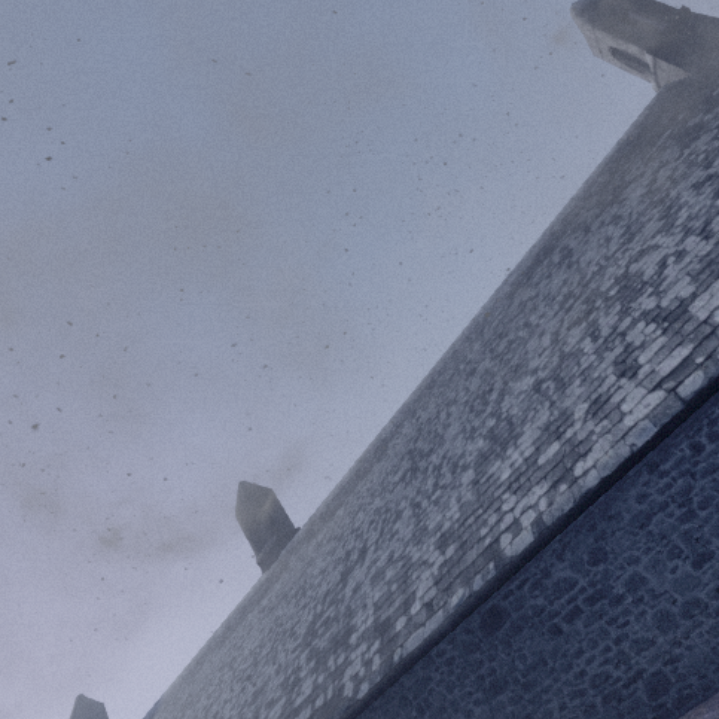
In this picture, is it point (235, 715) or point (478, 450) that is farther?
point (235, 715)

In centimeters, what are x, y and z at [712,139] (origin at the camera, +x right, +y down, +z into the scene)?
(735, -457, 918)

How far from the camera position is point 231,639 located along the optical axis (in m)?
20.8

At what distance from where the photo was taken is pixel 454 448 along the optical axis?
39.1 feet

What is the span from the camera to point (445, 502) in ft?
35.8

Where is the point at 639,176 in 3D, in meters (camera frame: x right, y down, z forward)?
(6.87, -4.47, 10.96)

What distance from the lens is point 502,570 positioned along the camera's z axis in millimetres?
8069

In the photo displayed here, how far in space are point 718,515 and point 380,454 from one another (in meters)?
11.6

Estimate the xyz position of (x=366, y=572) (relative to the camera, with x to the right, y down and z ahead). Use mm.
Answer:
(268, 5509, 12588)

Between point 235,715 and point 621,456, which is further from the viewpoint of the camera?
point 235,715

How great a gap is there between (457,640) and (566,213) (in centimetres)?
1164

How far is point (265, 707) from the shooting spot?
13.7 m

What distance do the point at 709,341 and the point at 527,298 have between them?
6.43 m

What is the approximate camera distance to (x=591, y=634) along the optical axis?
7.34 m

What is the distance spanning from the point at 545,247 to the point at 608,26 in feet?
21.0

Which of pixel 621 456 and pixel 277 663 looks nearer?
pixel 621 456

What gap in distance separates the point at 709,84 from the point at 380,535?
13.9 meters

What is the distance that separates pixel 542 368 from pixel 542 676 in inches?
224

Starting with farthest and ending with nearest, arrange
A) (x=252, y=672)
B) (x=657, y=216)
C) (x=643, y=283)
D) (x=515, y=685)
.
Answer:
1. (x=252, y=672)
2. (x=657, y=216)
3. (x=643, y=283)
4. (x=515, y=685)

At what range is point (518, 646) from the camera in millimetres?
8040

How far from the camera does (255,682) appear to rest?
1561cm

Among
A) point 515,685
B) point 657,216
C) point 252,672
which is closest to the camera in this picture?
point 515,685

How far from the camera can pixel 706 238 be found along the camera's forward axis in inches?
309
